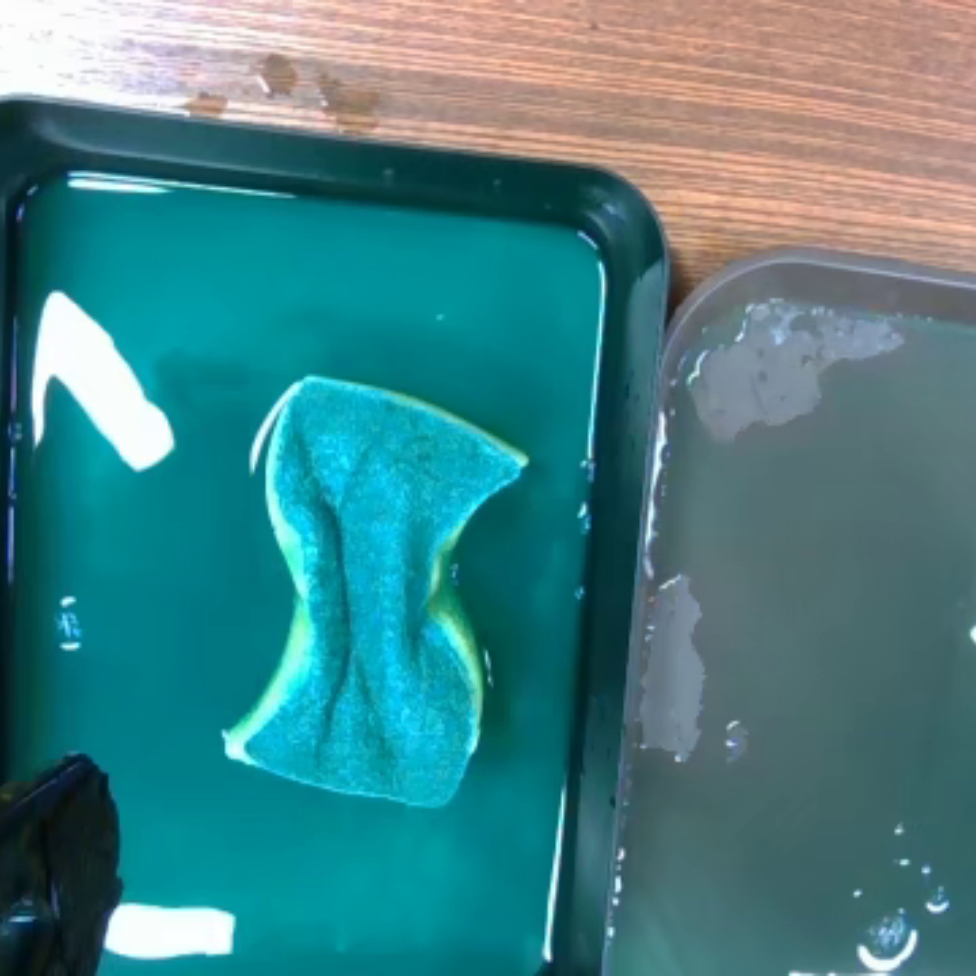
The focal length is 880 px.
Point to the green sponge, then give the depth in cm. Don't guess: give "NOT_FOUND" if it isn't shown. Answer: (370, 638), 24.4 cm
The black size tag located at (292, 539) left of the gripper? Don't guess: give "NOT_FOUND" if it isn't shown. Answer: NOT_FOUND
